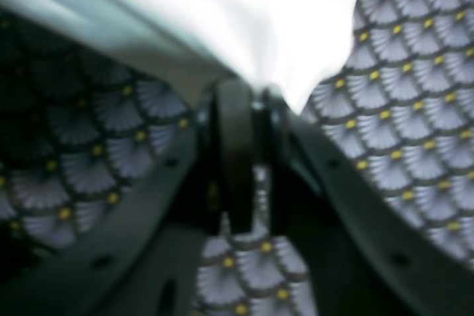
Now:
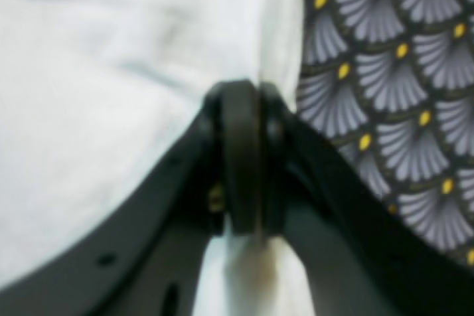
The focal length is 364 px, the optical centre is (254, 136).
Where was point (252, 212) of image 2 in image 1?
on the gripper
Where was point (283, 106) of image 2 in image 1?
on the gripper
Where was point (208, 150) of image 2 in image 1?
on the gripper
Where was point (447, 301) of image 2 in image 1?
on the gripper
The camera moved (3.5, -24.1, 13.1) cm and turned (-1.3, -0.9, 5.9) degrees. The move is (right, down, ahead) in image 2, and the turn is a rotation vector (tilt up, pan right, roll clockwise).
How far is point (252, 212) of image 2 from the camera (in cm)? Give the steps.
Same point in image 1: it moves with the camera, so can't triangulate
Estimated depth ≈ 9.6 cm
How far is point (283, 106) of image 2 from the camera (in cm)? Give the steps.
Same point in image 1: it moves with the camera, so can't triangulate
Estimated depth ≈ 10.4 cm
